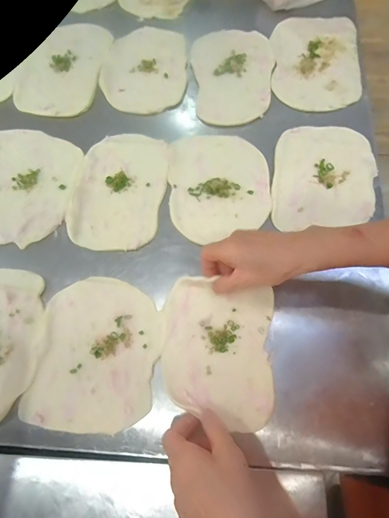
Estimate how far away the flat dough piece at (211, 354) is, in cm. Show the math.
Edges: (215, 277), (216, 414)
Actual span: about 15.2 cm
Apparent span = sqrt((216 - 215)^2 + (414 - 277)^2) = 137 px
Focal length: about 320 px
Depth = focal length * actual span / apparent span = 320 * 15.2 / 137 = 35.5 cm
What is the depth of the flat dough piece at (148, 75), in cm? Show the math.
Edges: (99, 74), (187, 74)
Actual span: about 14.0 cm
Apparent span = 187 - 99 = 88 px
Depth = focal length * actual span / apparent span = 320 * 14.0 / 88 = 50.9 cm
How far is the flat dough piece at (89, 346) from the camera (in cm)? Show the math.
Edges: (89, 277), (89, 433)
Actual span: about 17.7 cm
Apparent span = 433 - 277 = 156 px
Depth = focal length * actual span / apparent span = 320 * 17.7 / 156 = 36.3 cm
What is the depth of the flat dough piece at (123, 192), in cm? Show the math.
Edges: (116, 135), (116, 250)
Actual span: about 15.9 cm
Apparent span = 250 - 135 = 115 px
Depth = focal length * actual span / apparent span = 320 * 15.9 / 115 = 44.2 cm
